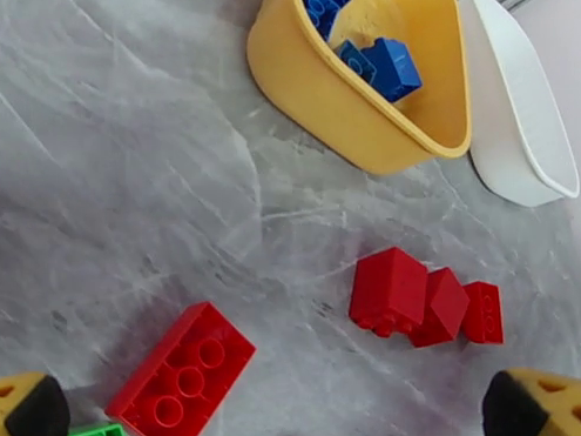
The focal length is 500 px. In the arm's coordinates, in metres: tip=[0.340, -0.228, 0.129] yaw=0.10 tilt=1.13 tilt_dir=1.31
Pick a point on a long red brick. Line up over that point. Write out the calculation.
Long red brick: pixel (181, 379)
Where the gripper would land: (114, 401)
Gap right in the image ≈ 0.029 m
Gap up in the image ≈ 0.012 m
Image right, in the arm's axes = (cos(yaw), sin(yaw)) = (cos(0.10), sin(0.10)) = (0.995, 0.100)
Image up, in the arm's axes = (-sin(yaw), cos(yaw)) = (-0.100, 0.995)
Move = gap right * image right + gap up * image up = 0.029 * (0.995, 0.100) + 0.012 * (-0.100, 0.995) = (0.028, 0.015) m
Goal = tip + move = (0.340, -0.228) + (0.028, 0.015) = (0.368, -0.213) m
Distance to move = sqrt(0.028^2 + 0.015^2) = 0.032 m
Lined up before moving (within 0.02 m)? 0.032 >= 0.02, so no
